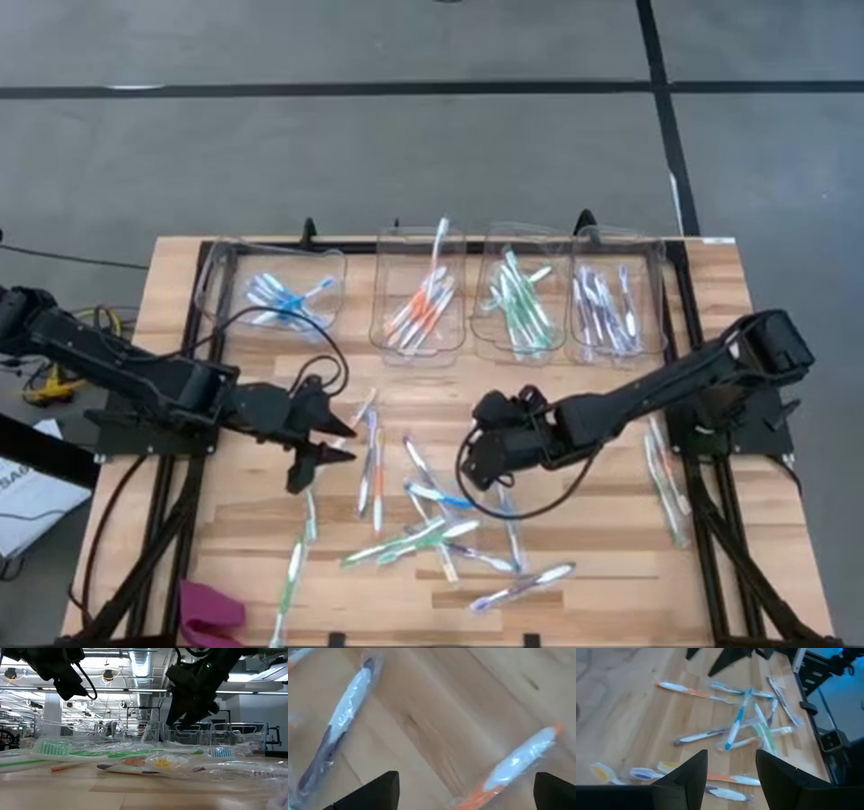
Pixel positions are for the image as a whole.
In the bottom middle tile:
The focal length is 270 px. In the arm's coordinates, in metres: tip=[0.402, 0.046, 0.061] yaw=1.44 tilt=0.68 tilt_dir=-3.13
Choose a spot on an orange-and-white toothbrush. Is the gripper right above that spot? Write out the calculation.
Orange-and-white toothbrush: at (488, 793)
Spot straight below the gripper: (470, 798)
Error right in the picture: about 0.012 m
Error up in the picture: about 0.003 m
Picture right, in the arm's axes = (cos(yaw), sin(yaw)) = (cos(1.44), sin(1.44)) = (0.130, 0.991)
Picture up, in the arm's axes = (-sin(yaw), cos(yaw)) = (-0.991, 0.130)
Move = error right * picture right + error up * picture up = 0.012 * (0.130, 0.991) + 0.003 * (-0.991, 0.130) = (-0.001, 0.012) m
Goal = tip + move = (0.402, 0.046) + (-0.001, 0.012) = (0.401, 0.058) m
Length of the move = sqrt((-0.001)^2 + 0.012^2) = 0.012 m
Lined up (within 0.02 m)? 0.012 < 0.02, so yes
